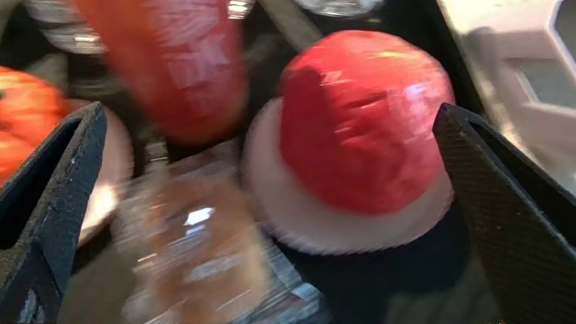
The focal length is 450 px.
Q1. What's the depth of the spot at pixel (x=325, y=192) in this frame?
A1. 20.4 centimetres.

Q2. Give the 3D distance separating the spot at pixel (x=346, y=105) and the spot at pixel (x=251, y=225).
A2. 8.1 centimetres.

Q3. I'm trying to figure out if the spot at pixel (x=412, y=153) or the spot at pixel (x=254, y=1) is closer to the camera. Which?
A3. The spot at pixel (x=412, y=153).

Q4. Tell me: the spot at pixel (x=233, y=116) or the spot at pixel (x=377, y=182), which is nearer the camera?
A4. The spot at pixel (x=377, y=182).

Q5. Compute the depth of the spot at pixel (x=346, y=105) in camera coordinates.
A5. 17.8 centimetres.

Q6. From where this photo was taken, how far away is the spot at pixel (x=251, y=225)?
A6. 22.2 centimetres.

